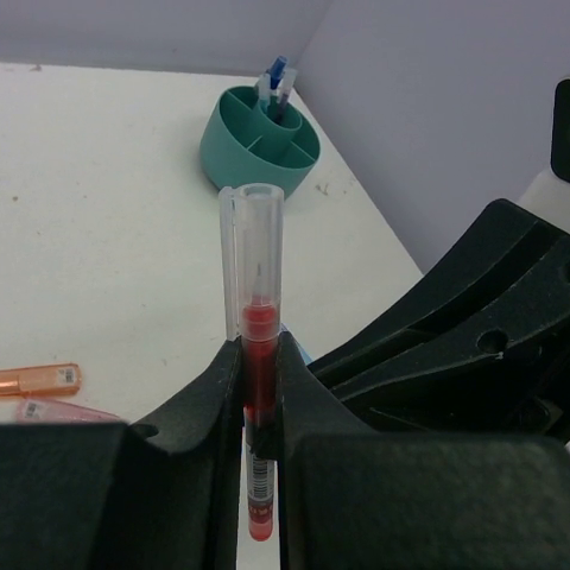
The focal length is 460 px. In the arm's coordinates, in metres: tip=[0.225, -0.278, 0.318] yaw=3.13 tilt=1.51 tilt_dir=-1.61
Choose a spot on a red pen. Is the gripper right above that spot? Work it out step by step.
Red pen: at (251, 207)
Where the gripper would land: (91, 532)
Offset right in the image ~ -0.028 m, after correcting for the viewing angle (in raw pixels, the point is right of the landing spot)
Offset up in the image ~ 0.007 m
Image right, in the arm's axes = (cos(yaw), sin(yaw)) = (cos(3.13), sin(3.13)) = (-1.000, 0.012)
Image up, in the arm's axes = (-sin(yaw), cos(yaw)) = (-0.012, -1.000)
Move = offset right * image right + offset up * image up = -0.028 * (-1.000, 0.012) + 0.007 * (-0.012, -1.000) = (0.028, -0.007) m
Target = tip + move = (0.225, -0.278) + (0.028, -0.007) = (0.253, -0.285) m
Length of the move = sqrt(0.028**2 + (-0.007)**2) = 0.029 m
Lined up (within 0.02 m)? 0.029 >= 0.02, so no
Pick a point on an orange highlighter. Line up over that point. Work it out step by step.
Orange highlighter: at (56, 379)
Where the gripper would land: (91, 532)
Offset right in the image ~ -0.058 m
Offset up in the image ~ 0.111 m
Image right, in the arm's axes = (cos(yaw), sin(yaw)) = (cos(3.13), sin(3.13)) = (-1.000, 0.012)
Image up, in the arm's axes = (-sin(yaw), cos(yaw)) = (-0.012, -1.000)
Move = offset right * image right + offset up * image up = -0.058 * (-1.000, 0.012) + 0.111 * (-0.012, -1.000) = (0.057, -0.112) m
Target = tip + move = (0.225, -0.278) + (0.057, -0.112) = (0.282, -0.390) m
Length of the move = sqrt(0.057**2 + (-0.112)**2) = 0.126 m
Lined up already (within 0.02 m)? 0.126 >= 0.02, so no
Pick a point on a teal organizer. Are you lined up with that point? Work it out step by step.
Teal organizer: at (246, 149)
Where the gripper would land: (91, 532)
Offset right in the image ~ 0.063 m
Offset up in the image ~ 0.400 m
Image right, in the arm's axes = (cos(yaw), sin(yaw)) = (cos(3.13), sin(3.13)) = (-1.000, 0.012)
Image up, in the arm's axes = (-sin(yaw), cos(yaw)) = (-0.012, -1.000)
Move = offset right * image right + offset up * image up = 0.063 * (-1.000, 0.012) + 0.400 * (-0.012, -1.000) = (-0.068, -0.399) m
Target = tip + move = (0.225, -0.278) + (-0.068, -0.399) = (0.157, -0.677) m
Length of the move = sqrt((-0.068)**2 + (-0.399)**2) = 0.405 m
Lined up (within 0.02 m)? 0.405 >= 0.02, so no
